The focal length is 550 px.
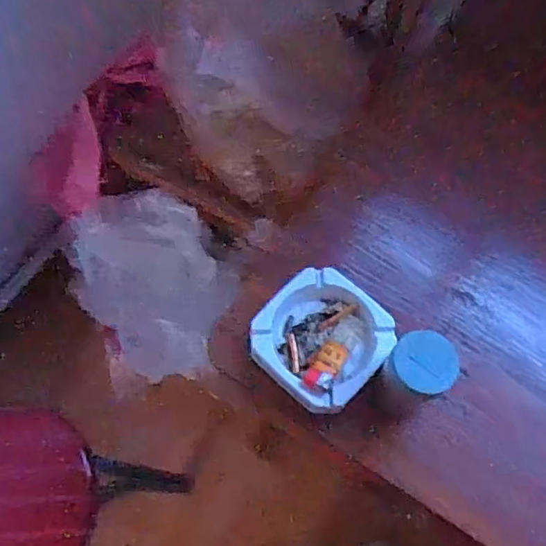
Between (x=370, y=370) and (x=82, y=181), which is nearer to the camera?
(x=370, y=370)

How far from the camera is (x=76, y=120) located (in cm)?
95.2

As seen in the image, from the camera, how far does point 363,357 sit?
476 mm

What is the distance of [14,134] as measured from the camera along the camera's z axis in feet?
2.901

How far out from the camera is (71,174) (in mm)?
959

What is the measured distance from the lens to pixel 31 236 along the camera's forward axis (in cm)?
91.2

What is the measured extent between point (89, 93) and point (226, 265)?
383 mm

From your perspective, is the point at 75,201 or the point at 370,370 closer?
the point at 370,370

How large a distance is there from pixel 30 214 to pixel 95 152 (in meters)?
0.162

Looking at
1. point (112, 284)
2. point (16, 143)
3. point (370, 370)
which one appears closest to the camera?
point (370, 370)

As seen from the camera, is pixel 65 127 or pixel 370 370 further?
pixel 65 127

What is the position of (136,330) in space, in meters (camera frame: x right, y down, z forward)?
(-0.244, 0.103, 0.979)

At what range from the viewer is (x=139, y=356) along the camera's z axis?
0.970 meters

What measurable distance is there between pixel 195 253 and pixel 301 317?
0.530 meters

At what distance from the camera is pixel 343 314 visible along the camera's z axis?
19.20 inches

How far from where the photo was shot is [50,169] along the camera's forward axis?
929 mm

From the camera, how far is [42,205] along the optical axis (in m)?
0.925

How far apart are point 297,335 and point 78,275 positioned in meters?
0.612

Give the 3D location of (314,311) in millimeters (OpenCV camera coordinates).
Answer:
(38, 35, 497)

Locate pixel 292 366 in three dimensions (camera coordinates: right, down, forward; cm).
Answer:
(1.6, 8.1, 47.5)

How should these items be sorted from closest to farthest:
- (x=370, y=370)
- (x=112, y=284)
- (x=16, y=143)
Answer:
(x=370, y=370) → (x=16, y=143) → (x=112, y=284)

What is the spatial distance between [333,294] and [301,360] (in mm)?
65
